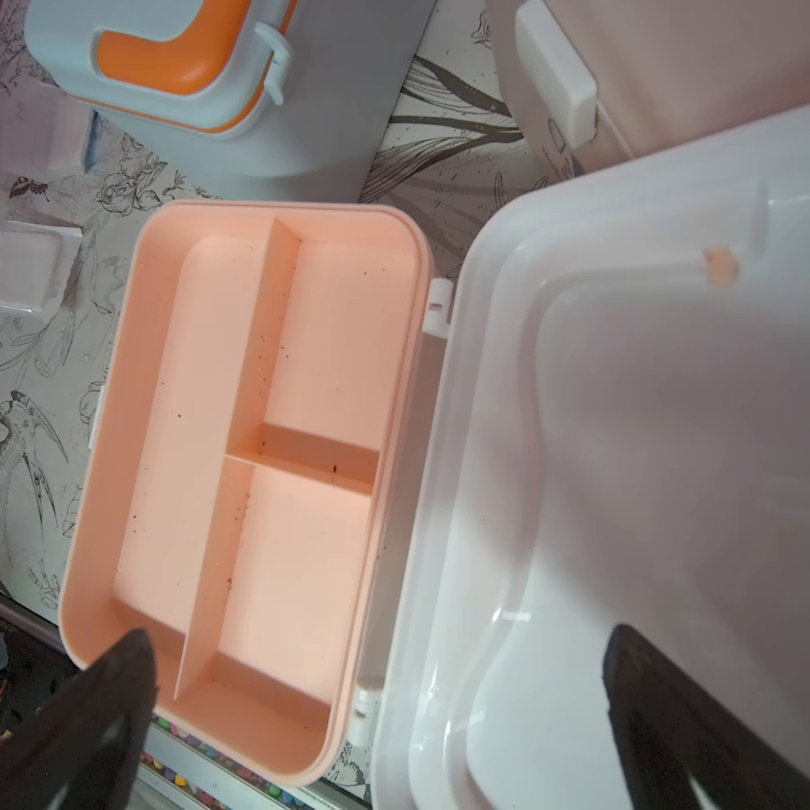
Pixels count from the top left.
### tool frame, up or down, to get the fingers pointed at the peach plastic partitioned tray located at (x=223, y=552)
Down

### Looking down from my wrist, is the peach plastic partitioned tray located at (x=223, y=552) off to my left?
Yes

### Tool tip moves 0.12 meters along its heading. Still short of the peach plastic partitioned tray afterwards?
No

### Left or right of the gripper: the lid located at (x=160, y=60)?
Left

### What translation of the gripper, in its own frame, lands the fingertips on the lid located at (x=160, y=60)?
0.102 meters left / 0.124 meters up / 0.191 meters forward

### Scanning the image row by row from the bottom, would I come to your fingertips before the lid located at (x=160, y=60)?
Yes

